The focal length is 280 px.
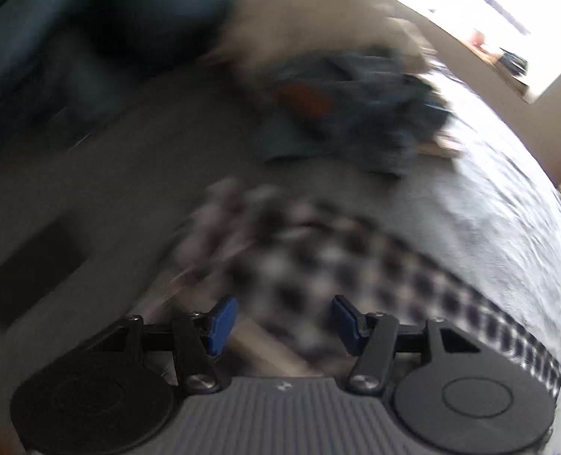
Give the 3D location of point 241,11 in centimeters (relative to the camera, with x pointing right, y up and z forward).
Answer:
(-7.0, 39.0, 38.3)

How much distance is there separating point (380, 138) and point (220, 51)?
1.098 ft

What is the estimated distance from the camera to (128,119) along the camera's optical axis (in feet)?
1.21

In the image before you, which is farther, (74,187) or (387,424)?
(74,187)

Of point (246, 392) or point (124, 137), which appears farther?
point (124, 137)

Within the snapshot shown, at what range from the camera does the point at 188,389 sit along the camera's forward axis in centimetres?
5.7

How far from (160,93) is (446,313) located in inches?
23.09

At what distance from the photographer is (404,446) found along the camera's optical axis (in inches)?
1.45

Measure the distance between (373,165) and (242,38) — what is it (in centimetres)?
32.4

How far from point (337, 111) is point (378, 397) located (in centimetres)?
37.2

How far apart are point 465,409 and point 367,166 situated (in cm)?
43.1

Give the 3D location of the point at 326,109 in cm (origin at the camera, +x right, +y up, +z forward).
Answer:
(6.4, 16.6, 36.0)

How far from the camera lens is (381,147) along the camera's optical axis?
1.401ft

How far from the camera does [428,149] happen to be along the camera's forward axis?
510mm

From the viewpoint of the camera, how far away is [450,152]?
1.727 feet

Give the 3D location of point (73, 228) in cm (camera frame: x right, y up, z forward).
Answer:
(-25.6, 0.1, 27.3)

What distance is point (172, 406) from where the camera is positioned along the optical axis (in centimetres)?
4.9

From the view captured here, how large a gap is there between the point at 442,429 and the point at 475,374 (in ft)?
0.08

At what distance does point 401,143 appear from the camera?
1.410ft

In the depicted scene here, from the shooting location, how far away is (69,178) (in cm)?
29.7

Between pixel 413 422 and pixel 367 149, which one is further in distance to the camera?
pixel 367 149

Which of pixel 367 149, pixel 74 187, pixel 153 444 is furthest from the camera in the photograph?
pixel 367 149

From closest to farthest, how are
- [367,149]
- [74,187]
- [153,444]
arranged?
[153,444]
[74,187]
[367,149]
